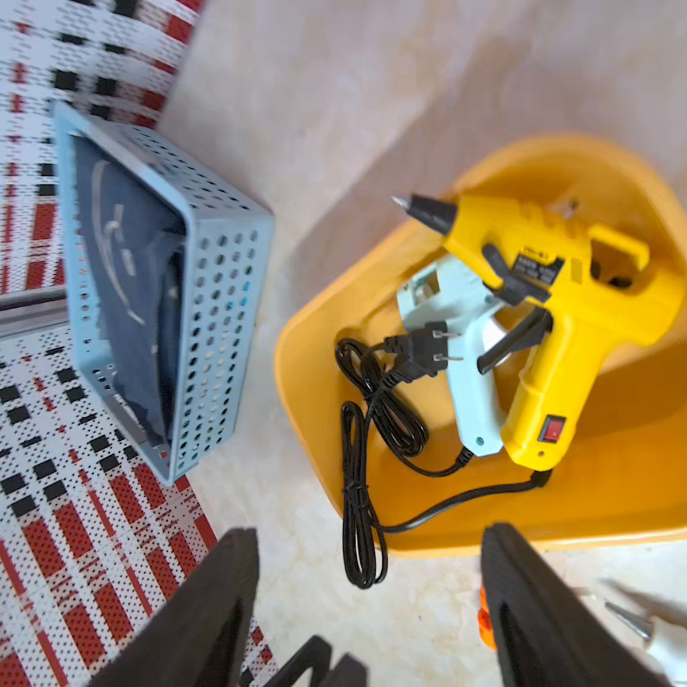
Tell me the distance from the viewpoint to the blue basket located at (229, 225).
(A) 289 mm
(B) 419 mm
A
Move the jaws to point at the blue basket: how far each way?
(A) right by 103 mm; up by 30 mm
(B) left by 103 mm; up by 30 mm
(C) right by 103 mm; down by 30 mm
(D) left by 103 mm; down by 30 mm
B
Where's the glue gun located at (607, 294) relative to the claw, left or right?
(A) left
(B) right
B
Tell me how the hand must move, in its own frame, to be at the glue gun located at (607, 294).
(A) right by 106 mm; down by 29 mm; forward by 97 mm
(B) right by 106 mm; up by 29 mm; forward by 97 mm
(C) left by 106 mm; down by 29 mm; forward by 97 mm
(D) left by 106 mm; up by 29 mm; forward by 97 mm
B
